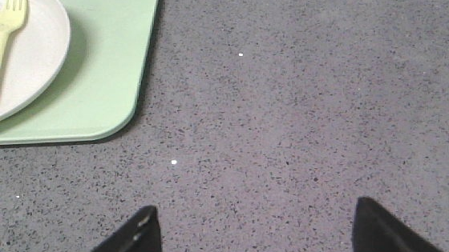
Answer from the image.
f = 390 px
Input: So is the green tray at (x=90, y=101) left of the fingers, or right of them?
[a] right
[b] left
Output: [b]
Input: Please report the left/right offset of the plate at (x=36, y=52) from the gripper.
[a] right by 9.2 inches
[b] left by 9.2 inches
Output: [b]
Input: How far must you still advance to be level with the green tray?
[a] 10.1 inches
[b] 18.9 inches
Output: [a]
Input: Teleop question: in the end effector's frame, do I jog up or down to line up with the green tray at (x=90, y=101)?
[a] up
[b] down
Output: [b]
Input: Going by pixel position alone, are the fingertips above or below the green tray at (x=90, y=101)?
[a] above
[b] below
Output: [b]
